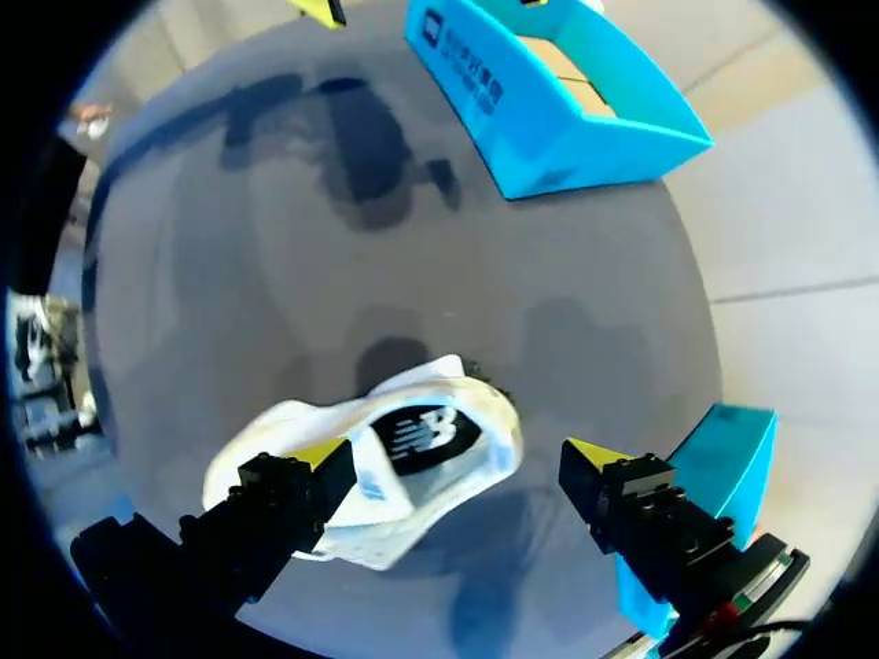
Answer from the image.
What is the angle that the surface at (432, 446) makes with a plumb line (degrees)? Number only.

82

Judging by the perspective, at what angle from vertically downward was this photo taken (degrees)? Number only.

10

